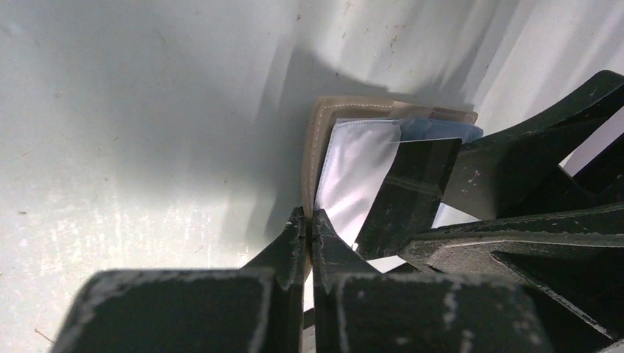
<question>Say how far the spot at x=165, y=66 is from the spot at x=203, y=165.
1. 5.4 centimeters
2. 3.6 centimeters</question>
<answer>2</answer>
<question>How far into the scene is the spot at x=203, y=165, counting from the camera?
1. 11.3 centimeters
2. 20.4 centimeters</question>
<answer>1</answer>
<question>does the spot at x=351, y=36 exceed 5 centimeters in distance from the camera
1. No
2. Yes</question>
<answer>2</answer>
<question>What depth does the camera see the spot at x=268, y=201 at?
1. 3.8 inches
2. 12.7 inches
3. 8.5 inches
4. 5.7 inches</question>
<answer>4</answer>
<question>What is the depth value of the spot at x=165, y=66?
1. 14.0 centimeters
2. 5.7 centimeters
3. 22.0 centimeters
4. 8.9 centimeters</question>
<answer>4</answer>
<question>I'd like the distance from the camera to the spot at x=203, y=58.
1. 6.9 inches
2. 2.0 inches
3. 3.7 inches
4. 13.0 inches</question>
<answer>3</answer>
